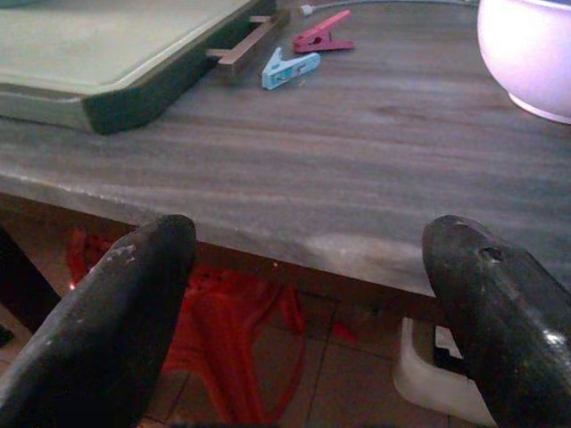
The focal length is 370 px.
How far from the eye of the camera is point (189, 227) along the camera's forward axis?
0.099m

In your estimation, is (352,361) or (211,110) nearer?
(211,110)

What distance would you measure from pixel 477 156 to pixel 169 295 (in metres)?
0.165

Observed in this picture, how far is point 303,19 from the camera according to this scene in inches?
13.72

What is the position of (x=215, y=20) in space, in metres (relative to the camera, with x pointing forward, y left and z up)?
(0.287, 0.057, 0.154)

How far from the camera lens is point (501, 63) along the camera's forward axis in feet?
0.640

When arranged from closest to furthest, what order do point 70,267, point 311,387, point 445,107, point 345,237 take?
point 345,237 → point 445,107 → point 70,267 → point 311,387

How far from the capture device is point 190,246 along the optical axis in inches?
3.89

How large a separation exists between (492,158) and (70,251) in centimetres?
45.1

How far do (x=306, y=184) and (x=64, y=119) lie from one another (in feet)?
0.459

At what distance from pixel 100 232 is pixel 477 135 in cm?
20.6

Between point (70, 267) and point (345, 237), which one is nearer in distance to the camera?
point (345, 237)

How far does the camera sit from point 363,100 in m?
0.228

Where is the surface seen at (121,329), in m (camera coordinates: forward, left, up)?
(0.061, 0.028, -0.019)

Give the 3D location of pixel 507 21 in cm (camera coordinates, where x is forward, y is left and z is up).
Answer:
(17.8, -10.8, 9.5)

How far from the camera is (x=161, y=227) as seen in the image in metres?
0.087

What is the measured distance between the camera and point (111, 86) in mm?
201

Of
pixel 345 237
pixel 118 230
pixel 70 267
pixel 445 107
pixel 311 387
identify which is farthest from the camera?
pixel 311 387

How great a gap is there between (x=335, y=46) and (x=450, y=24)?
0.131 m

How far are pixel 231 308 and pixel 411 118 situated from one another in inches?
11.46

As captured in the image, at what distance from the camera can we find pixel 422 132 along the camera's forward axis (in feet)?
0.653

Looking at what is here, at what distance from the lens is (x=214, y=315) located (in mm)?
410

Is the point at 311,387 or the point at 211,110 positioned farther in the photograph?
the point at 311,387
